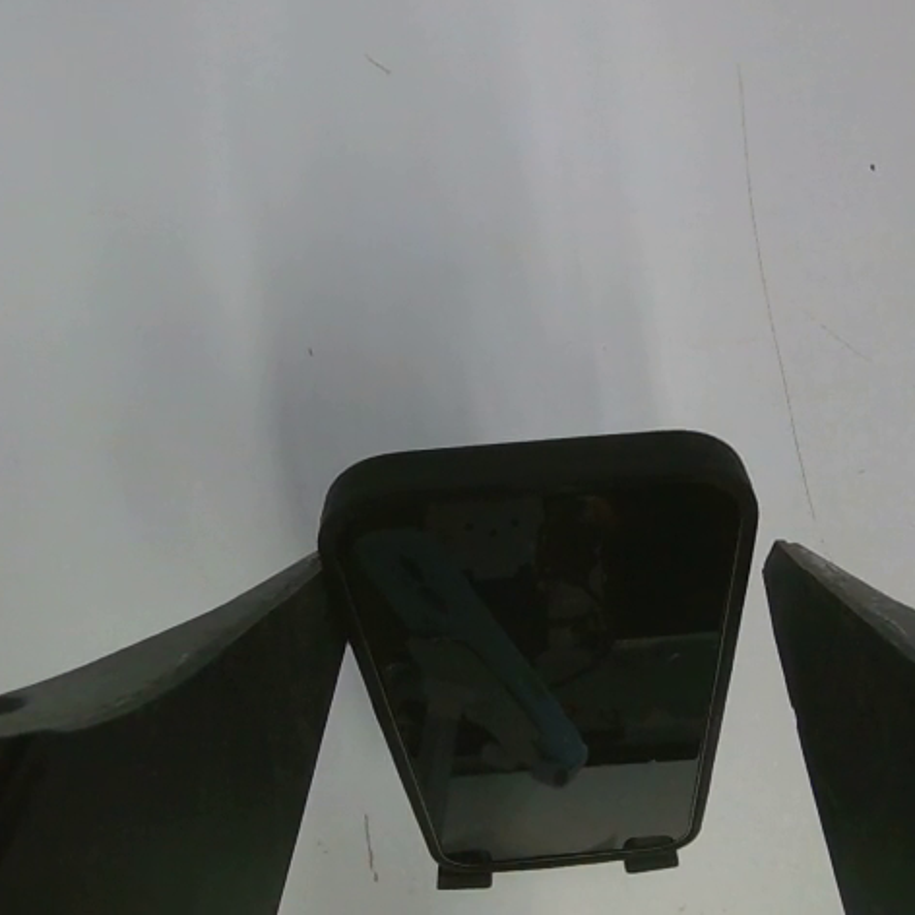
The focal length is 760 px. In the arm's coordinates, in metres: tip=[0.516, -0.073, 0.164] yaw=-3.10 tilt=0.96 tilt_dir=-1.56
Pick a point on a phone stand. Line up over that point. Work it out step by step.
Phone stand: at (456, 873)
Where the gripper would land: (559, 545)
Error right in the picture ≈ -0.028 m
Error up in the picture ≈ -0.093 m
Picture right, in the arm's axes = (cos(yaw), sin(yaw)) = (cos(-3.10), sin(-3.10)) = (-0.999, -0.042)
Picture up, in the arm's axes = (-sin(yaw), cos(yaw)) = (0.042, -0.999)
Move = error right × picture right + error up × picture up = -0.028 × (-0.999, -0.042) + (-0.093) × (0.042, -0.999) = (0.024, 0.094) m
Target = tip + move = (0.516, -0.073) + (0.024, 0.094) = (0.540, 0.021) m
Length of the move = √(0.024² + 0.094²) = 0.097 m
Lined up before moving (within 0.02 m)? 0.097 ≥ 0.02, so no
